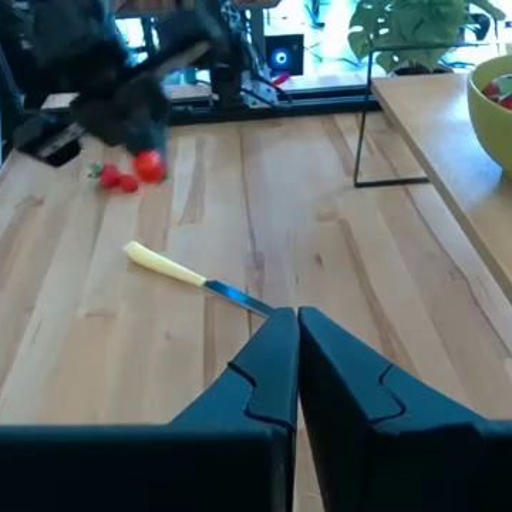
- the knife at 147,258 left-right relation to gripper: Left.
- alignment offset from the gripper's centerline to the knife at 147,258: Left 13.7 cm; down 12.8 cm.
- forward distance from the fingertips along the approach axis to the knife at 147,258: 38.3 cm.
